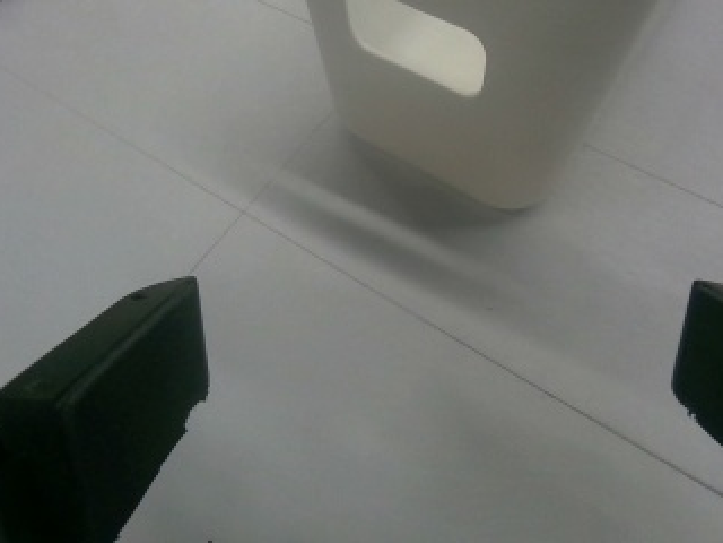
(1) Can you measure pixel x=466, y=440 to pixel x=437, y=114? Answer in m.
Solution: roughly 0.097 m
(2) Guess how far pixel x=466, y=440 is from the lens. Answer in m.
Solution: roughly 0.145 m
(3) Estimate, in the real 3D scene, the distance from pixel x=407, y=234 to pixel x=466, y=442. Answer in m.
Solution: roughly 0.072 m
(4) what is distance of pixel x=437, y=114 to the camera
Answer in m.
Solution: roughly 0.142 m
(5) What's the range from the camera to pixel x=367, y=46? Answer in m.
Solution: roughly 0.137 m
